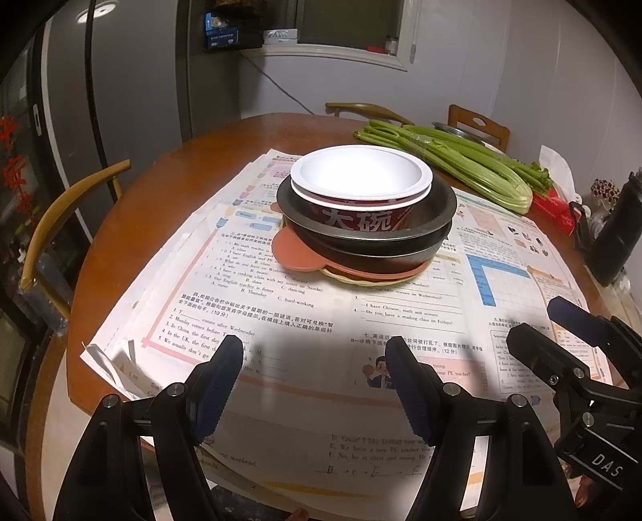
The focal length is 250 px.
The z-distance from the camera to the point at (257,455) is 4.3 inches.
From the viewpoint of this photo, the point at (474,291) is 8.1 inches away.
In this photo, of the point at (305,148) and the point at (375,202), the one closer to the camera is the point at (375,202).
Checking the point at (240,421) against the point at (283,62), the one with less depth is the point at (240,421).
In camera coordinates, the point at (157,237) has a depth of 8.7 inches.
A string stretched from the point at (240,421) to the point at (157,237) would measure 8.0 inches.
